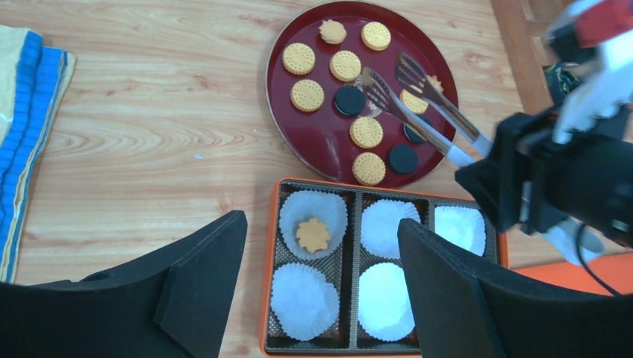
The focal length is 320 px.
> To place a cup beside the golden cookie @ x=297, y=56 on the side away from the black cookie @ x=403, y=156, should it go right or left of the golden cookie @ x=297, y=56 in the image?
Left
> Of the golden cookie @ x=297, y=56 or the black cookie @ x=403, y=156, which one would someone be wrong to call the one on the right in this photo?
The golden cookie
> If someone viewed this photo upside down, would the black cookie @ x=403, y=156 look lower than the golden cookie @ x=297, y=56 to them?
No
